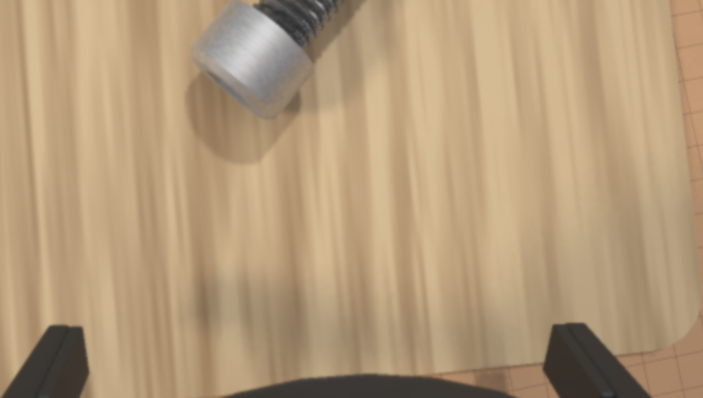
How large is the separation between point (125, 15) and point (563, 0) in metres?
0.110

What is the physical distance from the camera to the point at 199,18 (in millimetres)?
143

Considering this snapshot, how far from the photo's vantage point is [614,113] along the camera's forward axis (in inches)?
6.24

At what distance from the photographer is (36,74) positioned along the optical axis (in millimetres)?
137

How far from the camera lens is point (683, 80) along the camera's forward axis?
164 millimetres

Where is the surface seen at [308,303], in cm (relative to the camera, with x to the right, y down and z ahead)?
(-1.1, 2.6, 14.7)

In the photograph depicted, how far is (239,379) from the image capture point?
0.145 meters

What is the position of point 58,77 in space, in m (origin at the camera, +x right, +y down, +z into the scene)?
(-0.072, -0.030, 0.138)

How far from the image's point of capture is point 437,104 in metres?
0.152

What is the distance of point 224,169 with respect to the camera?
0.144 metres

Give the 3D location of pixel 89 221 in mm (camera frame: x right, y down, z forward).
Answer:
(-64, 6, 139)

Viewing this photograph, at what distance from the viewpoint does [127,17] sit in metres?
0.140

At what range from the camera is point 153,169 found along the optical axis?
141 millimetres
